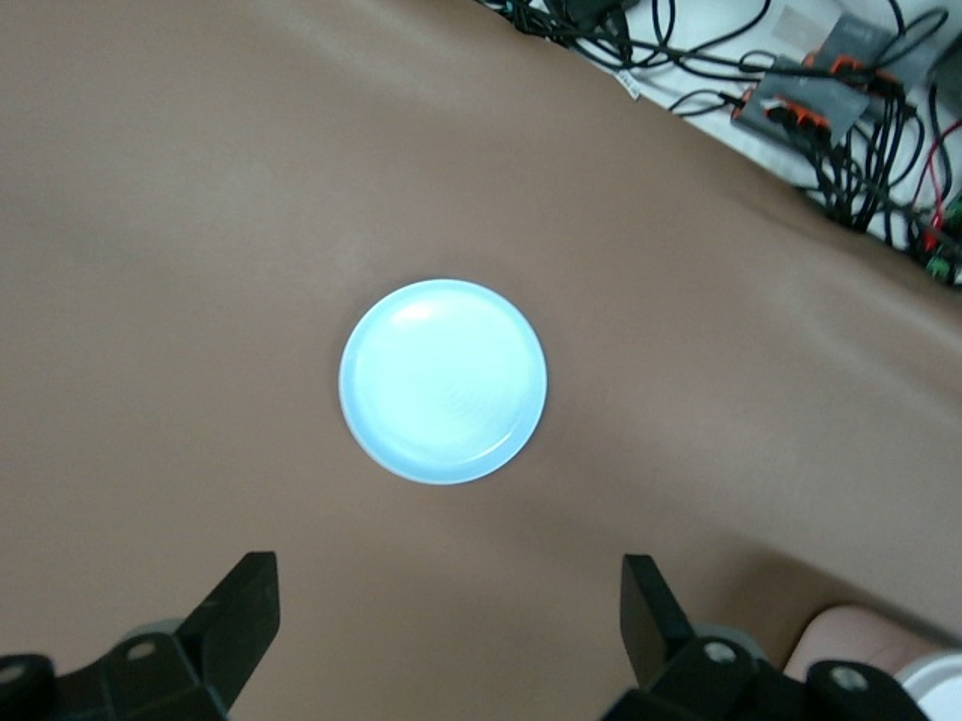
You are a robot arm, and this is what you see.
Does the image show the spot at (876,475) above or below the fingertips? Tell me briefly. The spot at (876,475) appears above the fingertips in the image.
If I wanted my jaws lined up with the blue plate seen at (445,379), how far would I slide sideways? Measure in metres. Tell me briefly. About 0.027 m to the left.
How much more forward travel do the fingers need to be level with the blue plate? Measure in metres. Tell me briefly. It's 0.376 m.
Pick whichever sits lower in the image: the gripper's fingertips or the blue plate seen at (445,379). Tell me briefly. The gripper's fingertips are lower in the image.
